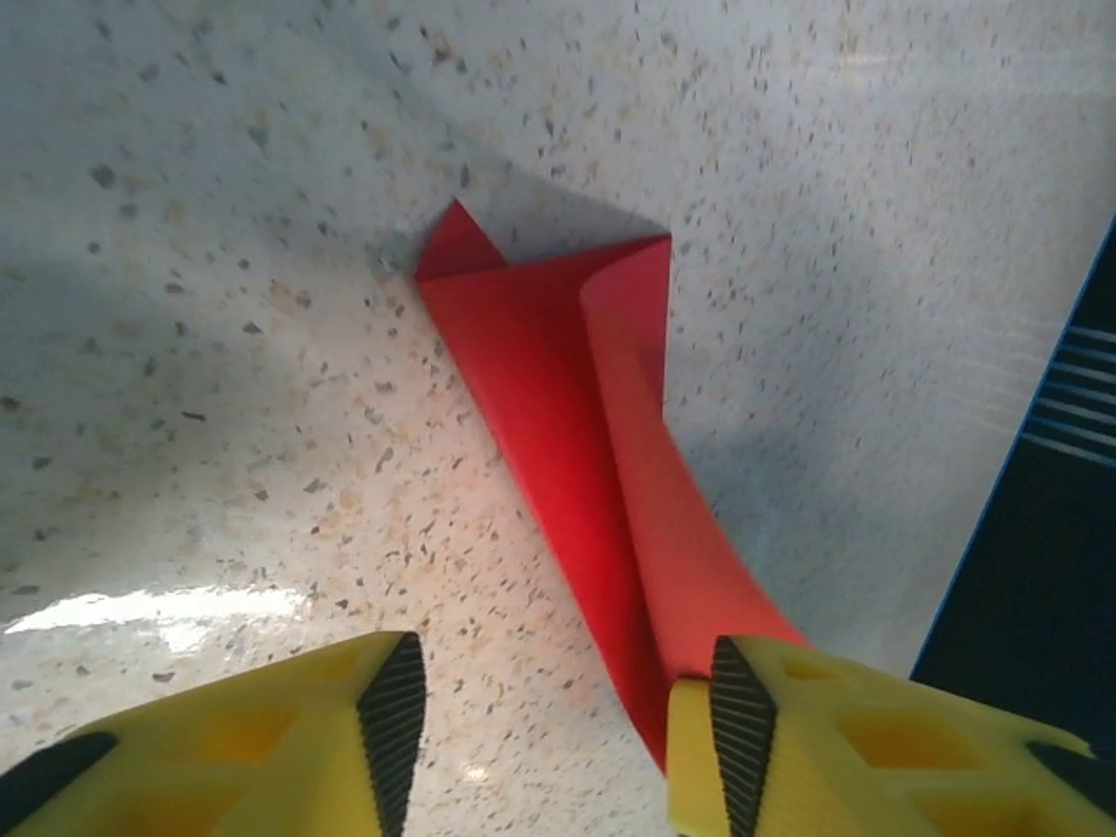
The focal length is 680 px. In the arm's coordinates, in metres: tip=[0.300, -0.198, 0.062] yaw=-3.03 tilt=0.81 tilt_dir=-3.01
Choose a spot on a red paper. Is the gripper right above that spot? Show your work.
Red paper: pixel (555, 340)
Where the gripper would land: (366, 517)
Gap right in the image ≈ 0.046 m
Gap up in the image ≈ 0.023 m
Image right, in the arm's axes = (cos(yaw), sin(yaw)) = (cos(-3.03), sin(-3.03)) = (-0.994, -0.111)
Image up, in the arm's axes = (-sin(yaw), cos(yaw)) = (0.111, -0.994)
Move = gap right × image right + gap up × image up = 0.046 × (-0.994, -0.111) + 0.023 × (0.111, -0.994) = (-0.043, -0.028) m
Target = tip + move = (0.300, -0.198) + (-0.043, -0.028) = (0.257, -0.226) m
Distance to move = √((-0.043)² + (-0.028)²) = 0.051 m
Lined up (within 0.02 m)? 0.051 ≥ 0.02, so no
